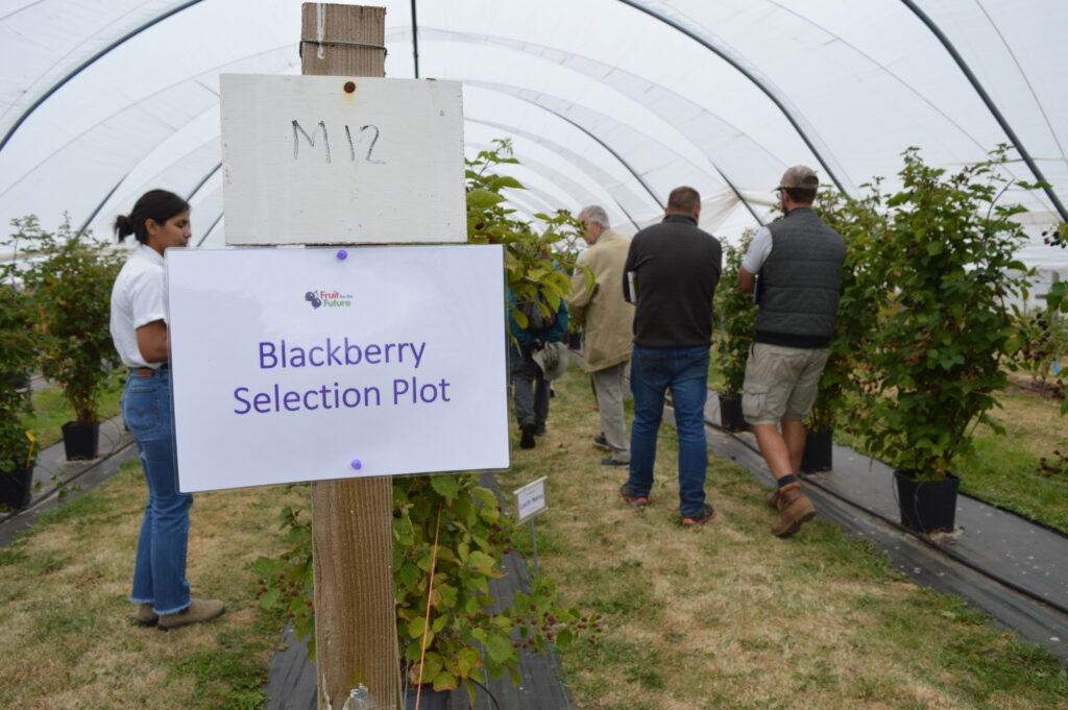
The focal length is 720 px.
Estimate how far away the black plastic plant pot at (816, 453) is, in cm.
541.8
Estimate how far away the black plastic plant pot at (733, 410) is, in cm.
685.5
